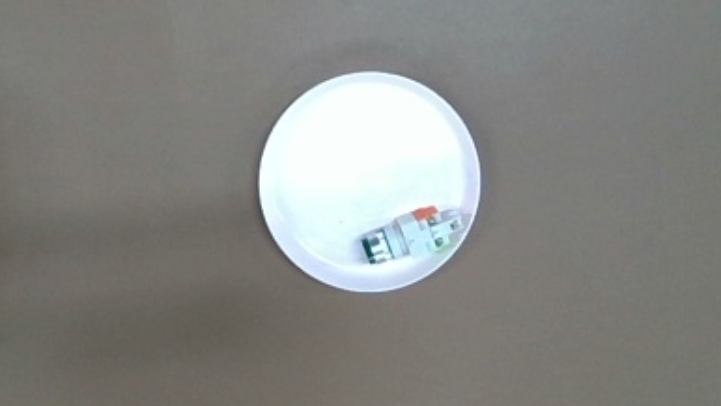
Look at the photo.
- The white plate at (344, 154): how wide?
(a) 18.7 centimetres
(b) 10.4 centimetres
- (a) 18.7 centimetres
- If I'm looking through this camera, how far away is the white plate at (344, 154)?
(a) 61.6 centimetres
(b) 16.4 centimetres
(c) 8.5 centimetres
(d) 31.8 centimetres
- (a) 61.6 centimetres
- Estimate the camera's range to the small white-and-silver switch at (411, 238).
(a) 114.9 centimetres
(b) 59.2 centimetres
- (b) 59.2 centimetres
